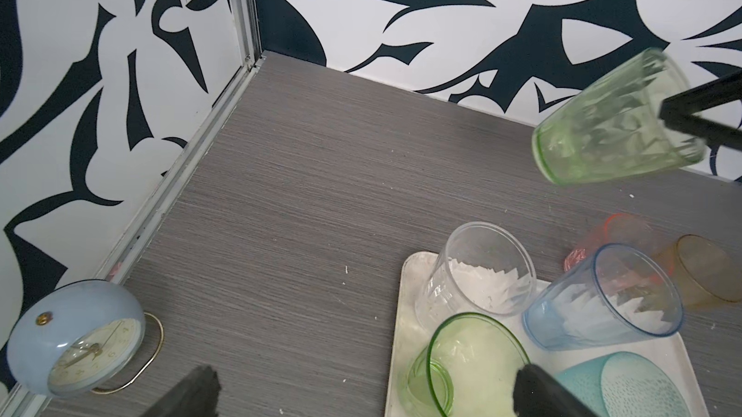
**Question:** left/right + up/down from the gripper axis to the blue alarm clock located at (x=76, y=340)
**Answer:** Left: 0.225m, down: 0.109m

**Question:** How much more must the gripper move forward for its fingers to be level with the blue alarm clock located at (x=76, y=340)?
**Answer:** Approximately 0.112m

